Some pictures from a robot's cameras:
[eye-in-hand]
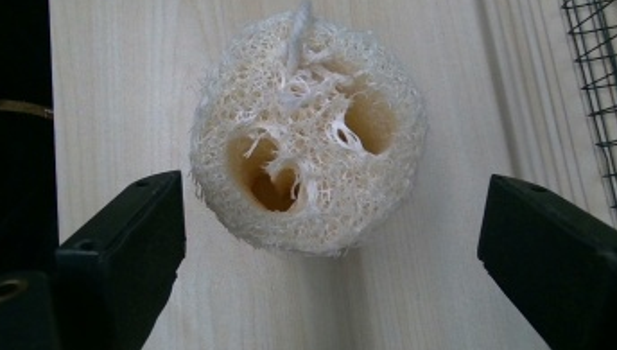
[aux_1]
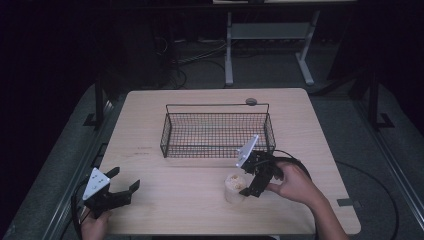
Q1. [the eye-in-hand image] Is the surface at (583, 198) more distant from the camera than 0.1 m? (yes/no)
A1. Yes.

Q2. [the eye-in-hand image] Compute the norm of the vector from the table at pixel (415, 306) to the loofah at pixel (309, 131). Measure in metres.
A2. 0.11 m.

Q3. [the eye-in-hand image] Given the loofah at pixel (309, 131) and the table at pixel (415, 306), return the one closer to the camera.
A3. The loofah.

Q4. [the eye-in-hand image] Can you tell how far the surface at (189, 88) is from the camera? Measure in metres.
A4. 0.18 m.

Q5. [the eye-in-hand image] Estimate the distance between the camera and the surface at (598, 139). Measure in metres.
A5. 0.18 m.

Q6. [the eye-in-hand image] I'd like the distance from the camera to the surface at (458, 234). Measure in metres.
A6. 0.17 m.

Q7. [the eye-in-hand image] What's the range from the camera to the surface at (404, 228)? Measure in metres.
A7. 0.17 m.

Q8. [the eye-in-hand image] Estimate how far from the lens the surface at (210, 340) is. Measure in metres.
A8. 0.17 m.

